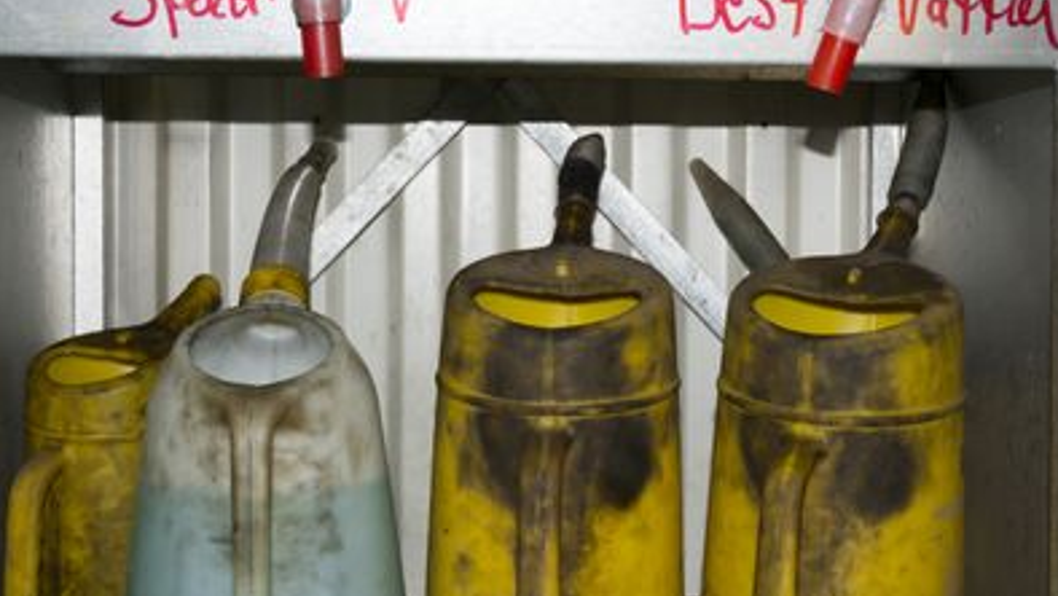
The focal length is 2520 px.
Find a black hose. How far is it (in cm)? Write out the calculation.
Pixel: (922, 146)
Edges: (914, 213), (938, 76)
Apparent span = √((938 - 914)² + (213 - 76)²) = 139 px
Real span ≈ 9.8 cm
Depth = focal length · real span / apparent span = 2520 · 9.8 / 139 = 177.7 cm
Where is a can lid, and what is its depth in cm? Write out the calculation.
Pixel: (844, 339)
Edges: (726, 339), (959, 342)
Apparent span = √((959 - 726)² + (342 - 339)²) = 233 px
Real span ≈ 14.0 cm
Depth = focal length · real span / apparent span = 2520 · 14.0 / 233 = 151.4 cm
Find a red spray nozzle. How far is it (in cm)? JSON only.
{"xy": [866, 4], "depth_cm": 147.1}
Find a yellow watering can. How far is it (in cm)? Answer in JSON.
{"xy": [833, 473], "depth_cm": 149.6}
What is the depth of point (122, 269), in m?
1.98
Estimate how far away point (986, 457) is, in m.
1.69
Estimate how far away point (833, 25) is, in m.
1.48
